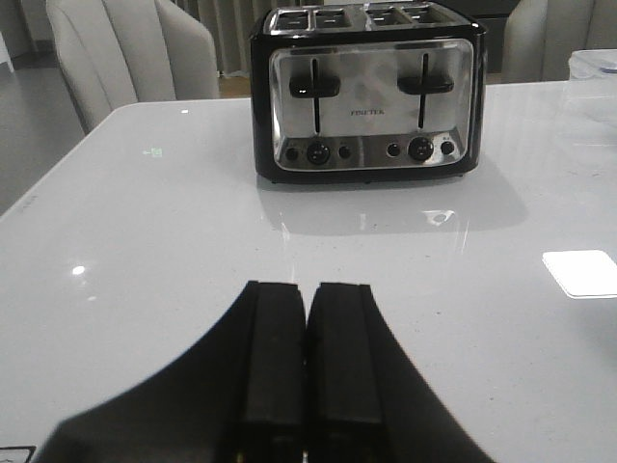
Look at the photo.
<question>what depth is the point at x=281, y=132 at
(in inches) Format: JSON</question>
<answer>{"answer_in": 20.7}</answer>
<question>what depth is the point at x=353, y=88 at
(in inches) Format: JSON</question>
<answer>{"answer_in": 19.7}</answer>
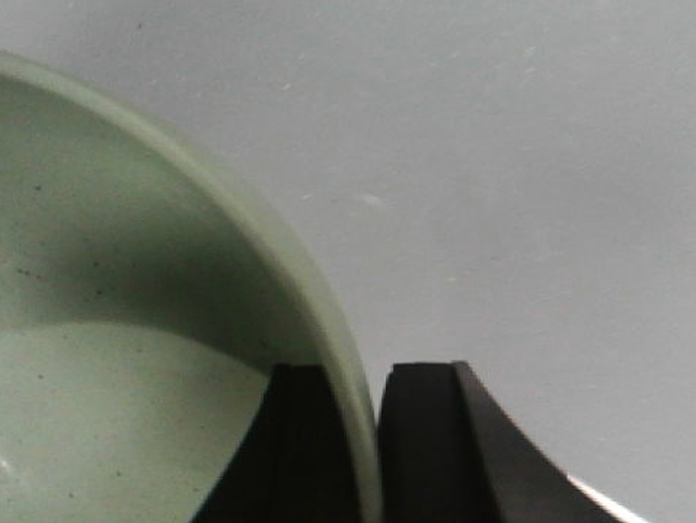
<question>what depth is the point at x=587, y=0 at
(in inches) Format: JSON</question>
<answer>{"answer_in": 8.2}</answer>
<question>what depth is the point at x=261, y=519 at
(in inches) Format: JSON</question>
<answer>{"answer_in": 3.1}</answer>
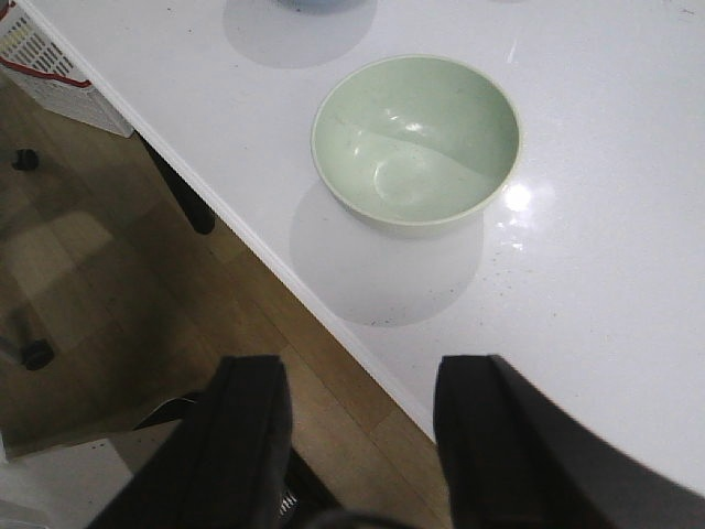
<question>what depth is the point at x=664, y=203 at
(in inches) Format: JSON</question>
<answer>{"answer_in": 15.0}</answer>
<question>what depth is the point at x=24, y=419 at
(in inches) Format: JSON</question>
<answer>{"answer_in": 45.3}</answer>
